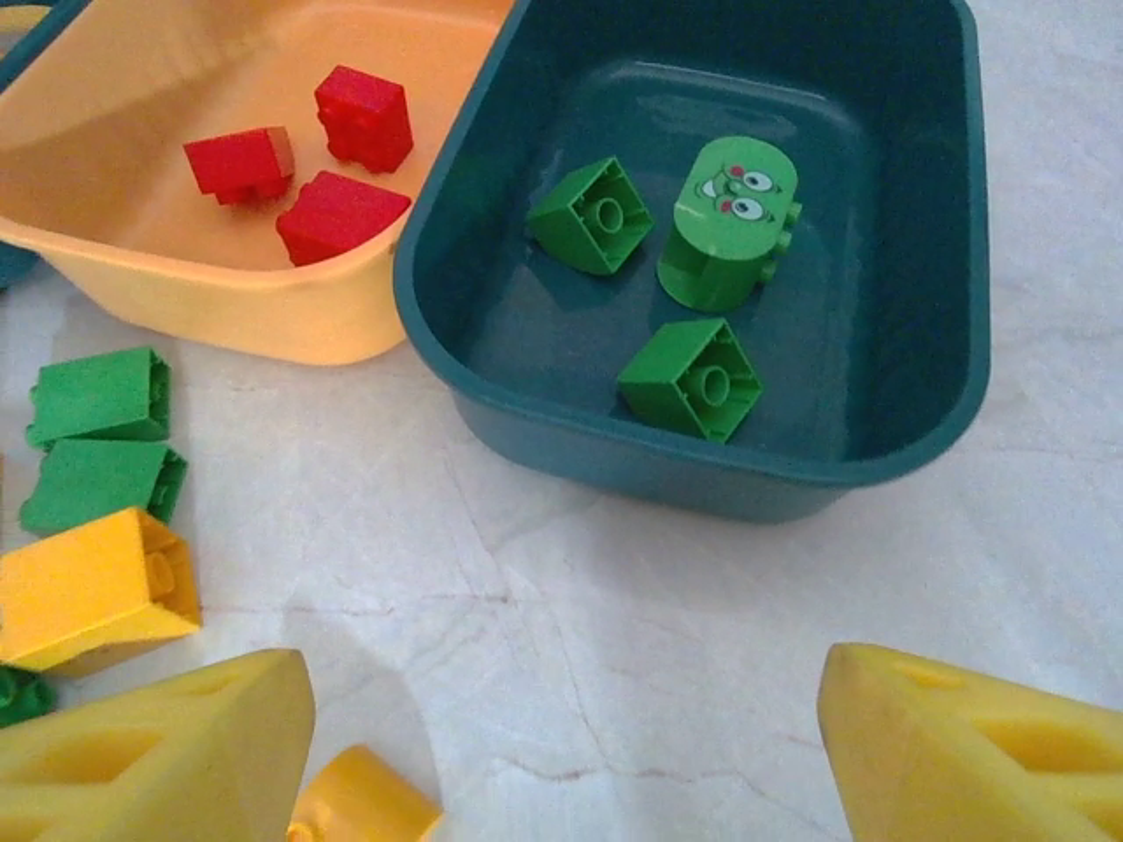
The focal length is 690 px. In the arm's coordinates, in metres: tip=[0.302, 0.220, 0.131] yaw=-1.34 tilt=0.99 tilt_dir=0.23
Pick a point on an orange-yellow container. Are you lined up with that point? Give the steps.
Orange-yellow container: pixel (213, 290)
Going straight down, the gripper lands at: (561, 757)
Gap right in the picture ~ -0.103 m
Gap up in the picture ~ 0.122 m
Picture right, in the arm's axes = (cos(yaw), sin(yaw)) = (cos(-1.34), sin(-1.34)) = (0.229, -0.973)
Picture up, in the arm's axes = (-sin(yaw), cos(yaw)) = (0.973, 0.229)
Move = gap right * picture right + gap up * picture up = -0.103 * (0.229, -0.973) + 0.122 * (0.973, 0.229) = (0.095, 0.128) m
Target = tip + move = (0.302, 0.220) + (0.095, 0.128) = (0.397, 0.348) m
Length of the move = sqrt(0.095**2 + 0.128**2) = 0.159 m
Lined up (within 0.02 m)? 0.159 >= 0.02, so no
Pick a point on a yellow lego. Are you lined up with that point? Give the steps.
Yellow lego: pixel (360, 809)
Going straight down, the gripper lands at: (561, 757)
Gap right in the picture ~ -0.051 m
Gap up in the picture ~ -0.014 m
Picture right, in the arm's axes = (cos(yaw), sin(yaw)) = (cos(-1.34), sin(-1.34)) = (0.229, -0.973)
Picture up, in the arm's axes = (-sin(yaw), cos(yaw)) = (0.973, 0.229)
Move = gap right * picture right + gap up * picture up = -0.051 * (0.229, -0.973) + (-0.014) * (0.973, 0.229) = (-0.025, 0.046) m
Target = tip + move = (0.302, 0.220) + (-0.025, 0.046) = (0.277, 0.266) m
Length of the move = sqrt((-0.025)**2 + 0.046**2) = 0.052 m
Lined up (within 0.02 m)? 0.052 >= 0.02, so no
